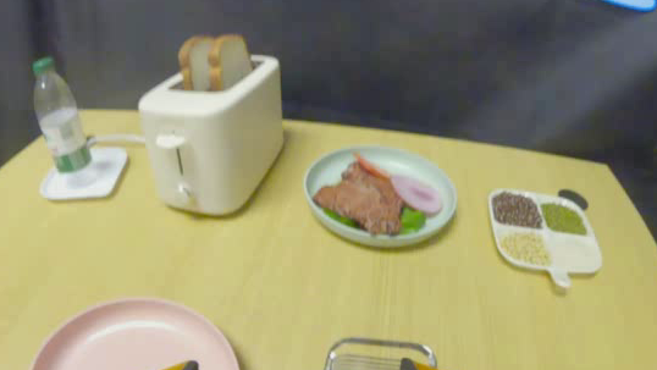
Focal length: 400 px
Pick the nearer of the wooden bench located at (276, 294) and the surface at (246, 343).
surface at (246, 343)
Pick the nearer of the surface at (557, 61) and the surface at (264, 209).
surface at (264, 209)
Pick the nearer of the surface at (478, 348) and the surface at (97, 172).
surface at (478, 348)
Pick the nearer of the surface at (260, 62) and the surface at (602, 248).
surface at (602, 248)
